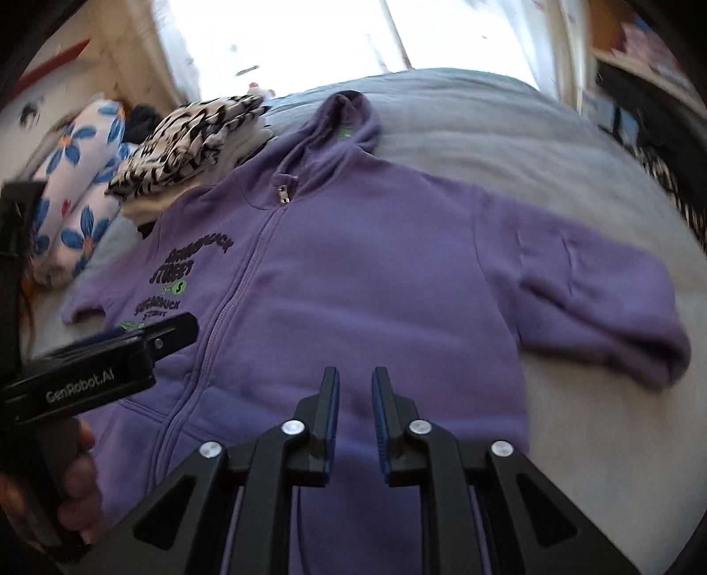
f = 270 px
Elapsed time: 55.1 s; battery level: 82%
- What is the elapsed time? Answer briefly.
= 55.1 s
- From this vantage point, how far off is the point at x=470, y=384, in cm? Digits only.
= 15.2
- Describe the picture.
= A purple zip-up garment lies spread on a bed with black gripper jaws in front of it, patterned fabric items piled to the left and a bright window behind.
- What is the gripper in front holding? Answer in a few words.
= Nothing; its jaws are empty.
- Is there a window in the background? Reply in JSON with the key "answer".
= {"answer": "yes"}
